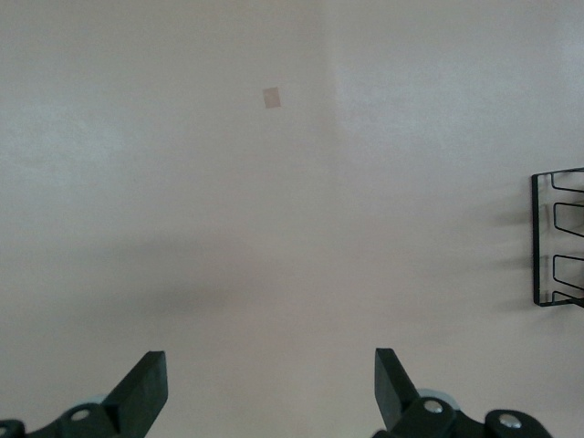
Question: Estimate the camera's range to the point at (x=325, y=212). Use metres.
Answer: 0.575 m

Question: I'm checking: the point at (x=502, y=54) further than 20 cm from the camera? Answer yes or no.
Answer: yes

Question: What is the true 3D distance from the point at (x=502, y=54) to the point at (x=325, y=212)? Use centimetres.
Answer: 36.7 cm

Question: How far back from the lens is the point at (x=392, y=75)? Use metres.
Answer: 0.544 m

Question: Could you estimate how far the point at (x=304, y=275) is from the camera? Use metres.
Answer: 0.590 m

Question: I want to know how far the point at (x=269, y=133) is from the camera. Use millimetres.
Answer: 554 mm

